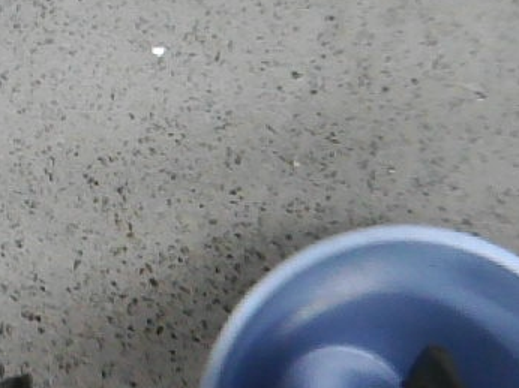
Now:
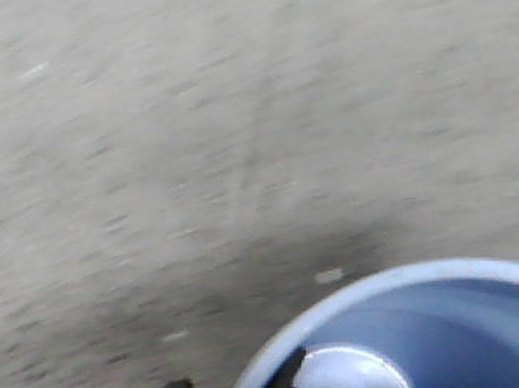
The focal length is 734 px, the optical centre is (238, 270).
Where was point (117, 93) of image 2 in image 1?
[248, 73]
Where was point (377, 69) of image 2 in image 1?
[492, 69]
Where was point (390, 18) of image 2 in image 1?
[507, 23]
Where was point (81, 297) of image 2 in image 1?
[204, 258]
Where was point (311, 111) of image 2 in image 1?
[428, 103]
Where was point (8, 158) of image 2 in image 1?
[143, 125]
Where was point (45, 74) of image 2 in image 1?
[182, 51]
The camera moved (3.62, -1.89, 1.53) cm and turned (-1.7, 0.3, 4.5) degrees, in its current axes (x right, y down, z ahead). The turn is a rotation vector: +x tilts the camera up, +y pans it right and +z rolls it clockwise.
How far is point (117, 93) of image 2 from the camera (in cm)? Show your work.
Match in image 1: (248, 73)
Lens distortion: small
With the camera's turn undone = (248, 73) rotated by (1.7, -0.3, -4.5) degrees = (228, 49)
Parallax in x = 228 - 117 = 111 px
Pixels from centre = 228 - 238 = -10 px
Depth = (focal length * move right - pixels from centre * move ahead) / parallax = (734 * 3.62 - (-10) * 1.53) / 111 = (2657.08 - (-15.3)) / 111 = 2672.38 / 111 = 24.1 cm
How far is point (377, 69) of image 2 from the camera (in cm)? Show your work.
Match in image 1: (492, 69)
Lens distortion: small
With the camera's turn undone = (492, 69) rotated by (1.7, -0.3, -4.5) degrees = (472, 26)
Parallax in x = 472 - 377 = 95 px
Pixels from centre = 472 - 238 = 234 px
Depth = (focal length * move right - pixels from centre * move ahead) / parallax = (734 * 3.62 - 234 * 1.53) / 95 = (2657.08 - 358.02) / 95 = 2299.06 / 95 = 24.2 cm
